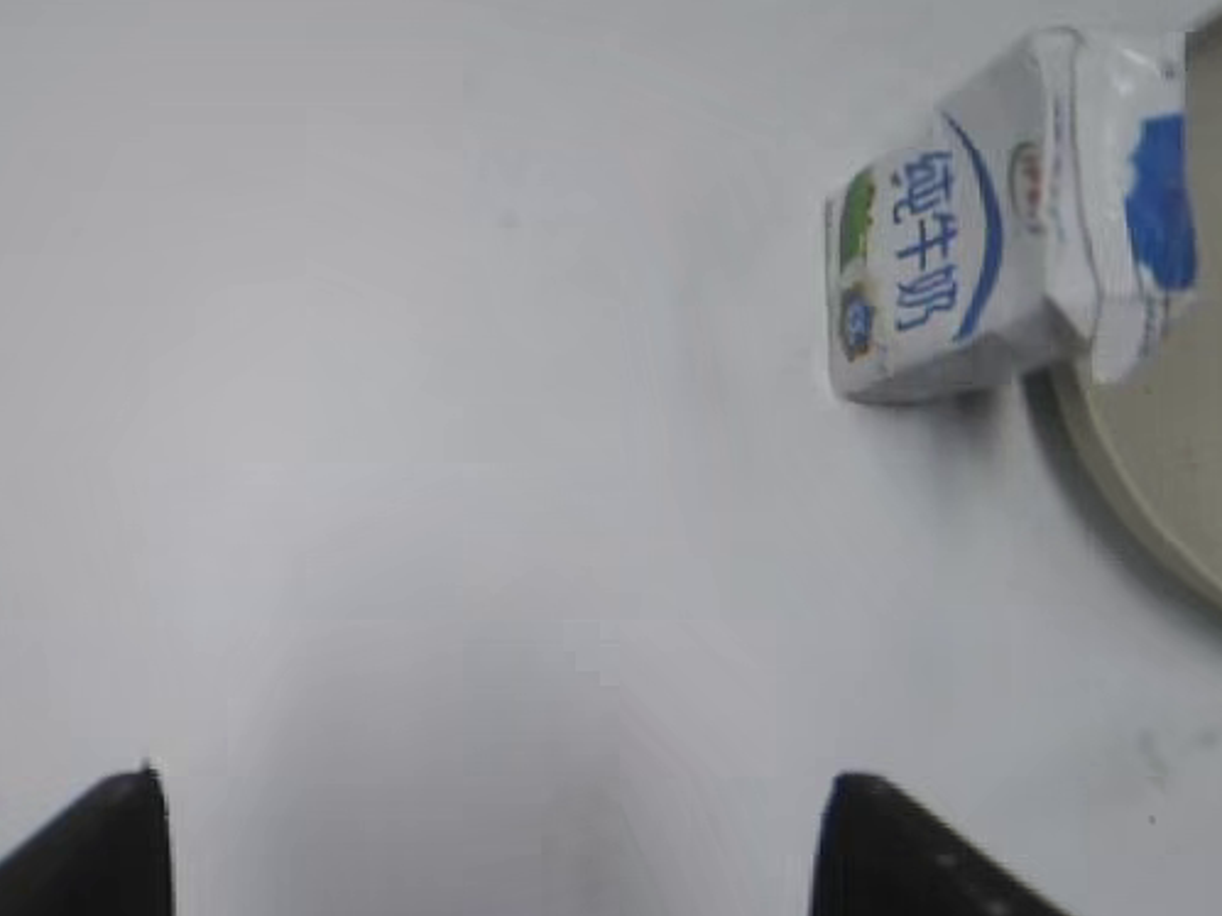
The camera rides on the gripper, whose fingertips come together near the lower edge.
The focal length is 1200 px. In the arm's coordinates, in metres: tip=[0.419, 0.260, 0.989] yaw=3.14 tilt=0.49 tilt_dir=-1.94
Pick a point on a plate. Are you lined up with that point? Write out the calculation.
Plate: at (1162, 495)
Going straight down, the gripper lands at: (329, 733)
Gap right in the image ~ 0.240 m
Gap up in the image ~ 0.071 m
Image right, in the arm's axes = (cos(yaw), sin(yaw)) = (cos(3.14), sin(3.14)) = (-1.000, 0.002)
Image up, in the arm's axes = (-sin(yaw), cos(yaw)) = (-0.002, -1.000)
Move = gap right * image right + gap up * image up = 0.240 * (-1.000, 0.002) + 0.071 * (-0.002, -1.000) = (-0.240, -0.071) m
New position = tip + move = (0.419, 0.260) + (-0.240, -0.071) = (0.179, 0.189) m
Length of the move = sqrt((-0.240)**2 + (-0.071)**2) = 0.250 m
Lined up (within 0.02 m)? 0.250 >= 0.02, so no
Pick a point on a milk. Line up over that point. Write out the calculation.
Milk: at (1002, 219)
Going straight down, the gripper lands at: (329, 733)
Gap right in the image ~ 0.147 m
Gap up in the image ~ 0.124 m
Image right, in the arm's axes = (cos(yaw), sin(yaw)) = (cos(3.14), sin(3.14)) = (-1.000, 0.002)
Image up, in the arm's axes = (-sin(yaw), cos(yaw)) = (-0.002, -1.000)
Move = gap right * image right + gap up * image up = 0.147 * (-1.000, 0.002) + 0.124 * (-0.002, -1.000) = (-0.147, -0.124) m
New position = tip + move = (0.419, 0.260) + (-0.147, -0.124) = (0.272, 0.136) m
Length of the move = sqrt((-0.147)**2 + (-0.124)**2) = 0.192 m
Already lined up (within 0.02 m)? 0.192 >= 0.02, so no
